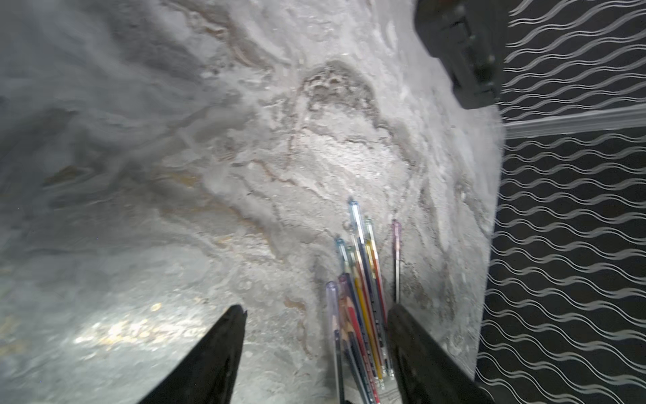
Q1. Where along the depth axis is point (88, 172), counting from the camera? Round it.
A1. 12 centimetres.

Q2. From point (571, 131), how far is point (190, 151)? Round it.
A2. 98 centimetres.

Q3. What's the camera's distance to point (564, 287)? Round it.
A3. 56 centimetres.

